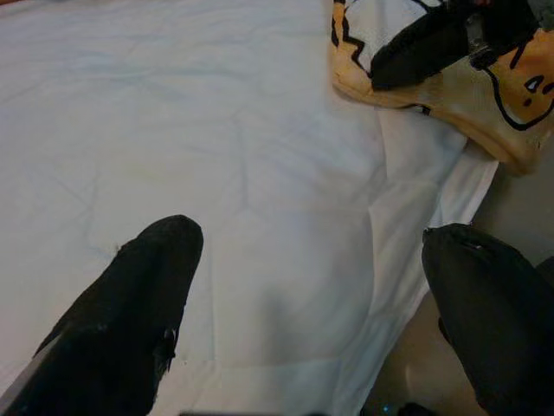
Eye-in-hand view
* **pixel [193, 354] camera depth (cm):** 21.8
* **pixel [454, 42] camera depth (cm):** 22.0
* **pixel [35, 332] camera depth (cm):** 23.0
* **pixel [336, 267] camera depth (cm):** 25.3
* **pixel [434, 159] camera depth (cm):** 30.2
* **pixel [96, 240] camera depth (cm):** 25.9
